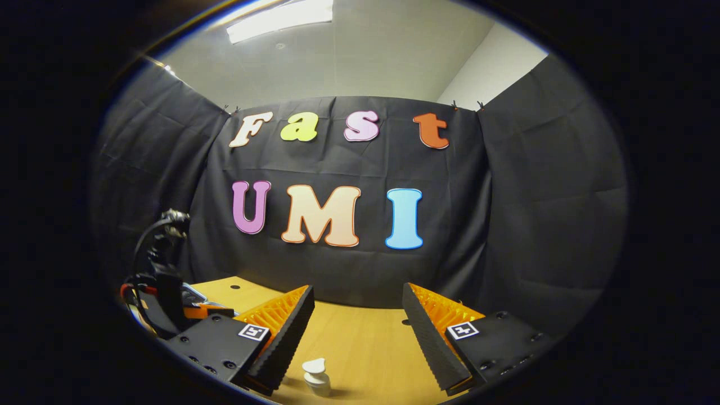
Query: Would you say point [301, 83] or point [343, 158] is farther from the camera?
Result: point [301, 83]
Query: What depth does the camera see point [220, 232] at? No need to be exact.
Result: approximately 84 centimetres
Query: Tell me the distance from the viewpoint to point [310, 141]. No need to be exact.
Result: approximately 92 centimetres
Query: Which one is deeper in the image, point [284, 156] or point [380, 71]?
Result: point [380, 71]
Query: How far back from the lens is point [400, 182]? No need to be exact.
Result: approximately 85 centimetres
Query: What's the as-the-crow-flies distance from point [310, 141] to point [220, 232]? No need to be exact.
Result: approximately 83 centimetres
